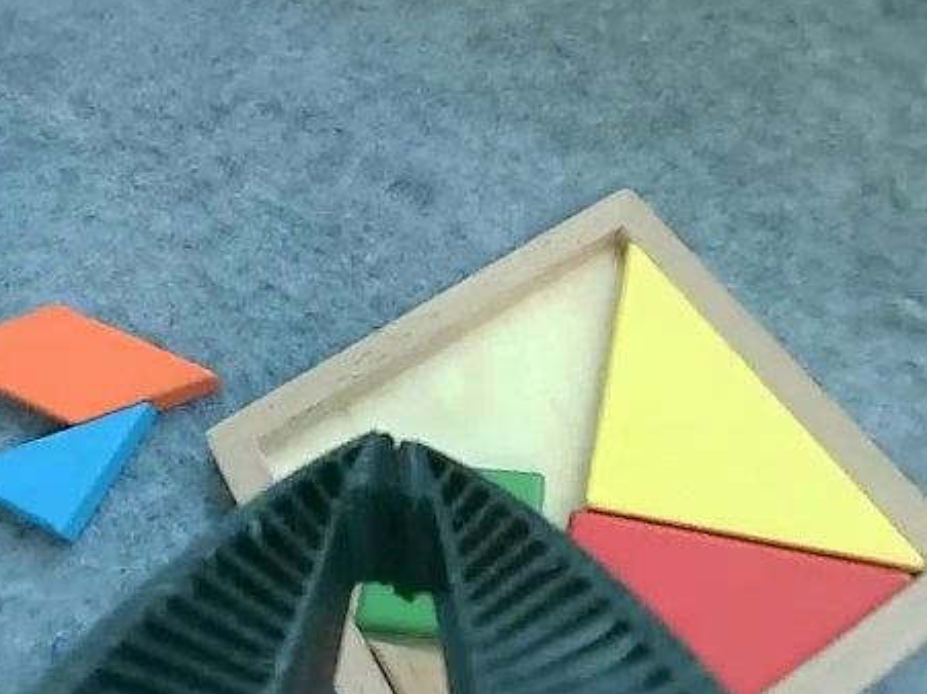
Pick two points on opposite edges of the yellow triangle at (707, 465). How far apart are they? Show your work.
Real span ≈ 4.0 cm
Opposite edges: (652, 517), (779, 400)
Span in the image = √((779 - 652)² + (517 - 400)²) = 173 px
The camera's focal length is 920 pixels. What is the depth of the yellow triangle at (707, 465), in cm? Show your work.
Distance from the camera = focal length × real span / span in the image = 920 × 4.0 / 173 = 21.3 cm
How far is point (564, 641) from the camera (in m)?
0.088
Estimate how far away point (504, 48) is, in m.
0.281
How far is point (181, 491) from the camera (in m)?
0.218
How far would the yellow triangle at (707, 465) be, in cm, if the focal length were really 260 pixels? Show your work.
Distance from the camera = focal length × real span / span in the image = 260 × 4.0 / 173 = 6.0 cm
